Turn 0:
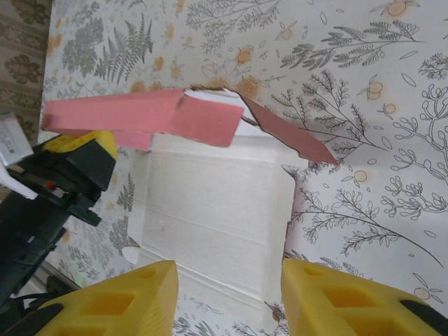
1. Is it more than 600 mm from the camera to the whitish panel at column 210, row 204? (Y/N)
N
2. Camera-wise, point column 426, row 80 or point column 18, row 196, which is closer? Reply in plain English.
Between point column 426, row 80 and point column 18, row 196, the one more in the foreground is point column 426, row 80.
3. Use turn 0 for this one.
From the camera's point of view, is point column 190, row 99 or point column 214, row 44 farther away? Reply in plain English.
Measured from the camera, the farther of point column 214, row 44 and point column 190, row 99 is point column 214, row 44.
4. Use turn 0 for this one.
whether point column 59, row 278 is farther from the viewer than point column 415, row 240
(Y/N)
Y
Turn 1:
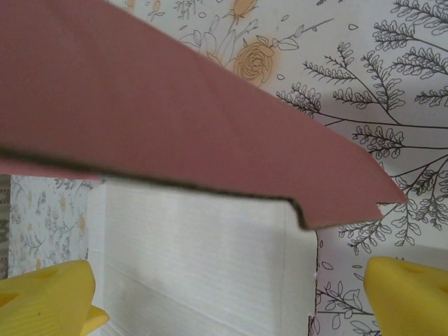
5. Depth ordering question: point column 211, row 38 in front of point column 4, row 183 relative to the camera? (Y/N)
Y
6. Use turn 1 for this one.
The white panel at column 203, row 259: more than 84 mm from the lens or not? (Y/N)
Y
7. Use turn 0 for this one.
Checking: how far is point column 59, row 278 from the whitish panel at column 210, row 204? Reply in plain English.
Measured in 3D, the distance from point column 59, row 278 to the whitish panel at column 210, row 204 is 383 mm.
